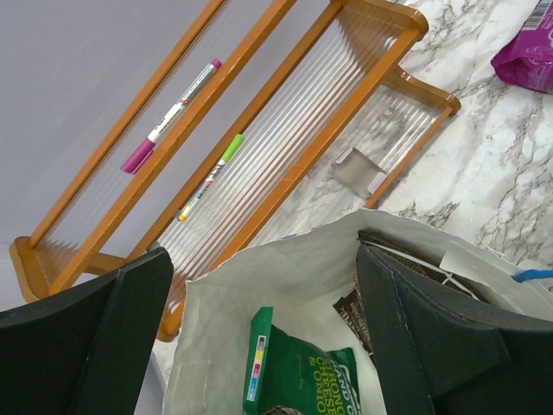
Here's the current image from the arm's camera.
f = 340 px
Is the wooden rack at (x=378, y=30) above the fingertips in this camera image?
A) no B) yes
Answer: B)
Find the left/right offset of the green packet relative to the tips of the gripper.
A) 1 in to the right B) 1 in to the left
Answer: A)
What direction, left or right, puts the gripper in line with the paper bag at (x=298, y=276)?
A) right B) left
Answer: A)
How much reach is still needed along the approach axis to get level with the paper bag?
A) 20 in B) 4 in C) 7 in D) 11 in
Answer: B)
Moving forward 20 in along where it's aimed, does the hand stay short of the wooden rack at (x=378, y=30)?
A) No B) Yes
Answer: A)
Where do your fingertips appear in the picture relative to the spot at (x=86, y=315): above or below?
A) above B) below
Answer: A)
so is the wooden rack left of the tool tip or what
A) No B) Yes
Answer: A)
